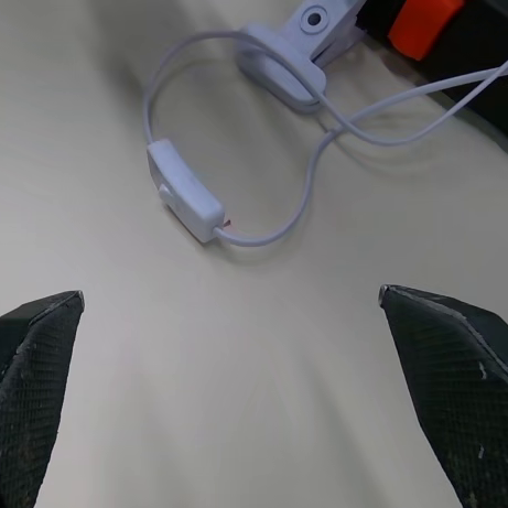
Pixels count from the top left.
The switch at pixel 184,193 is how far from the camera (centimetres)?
21.6 centimeters

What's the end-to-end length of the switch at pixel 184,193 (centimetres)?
5.6 centimeters

